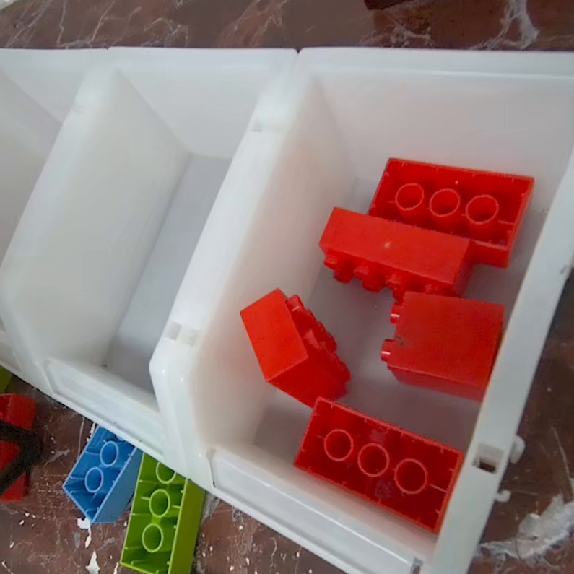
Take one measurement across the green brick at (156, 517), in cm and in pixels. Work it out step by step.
True size ≈ 3.8 cm
Edge pixels: (130, 513), (199, 526)
Size in the image = sqrt((199 - 130)^2 + (526 - 513)^2) = 70 px
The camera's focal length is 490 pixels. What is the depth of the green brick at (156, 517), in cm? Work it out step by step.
Distance from the camera = focal length * true size / size in the image = 490 * 3.8 / 70 = 26.6 cm
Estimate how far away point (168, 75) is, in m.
0.25
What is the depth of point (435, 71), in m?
0.17
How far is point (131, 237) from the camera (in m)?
0.30
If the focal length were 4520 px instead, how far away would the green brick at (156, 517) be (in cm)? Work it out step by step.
Distance from the camera = focal length * true size / size in the image = 4520 * 3.8 / 70 = 245.4 cm
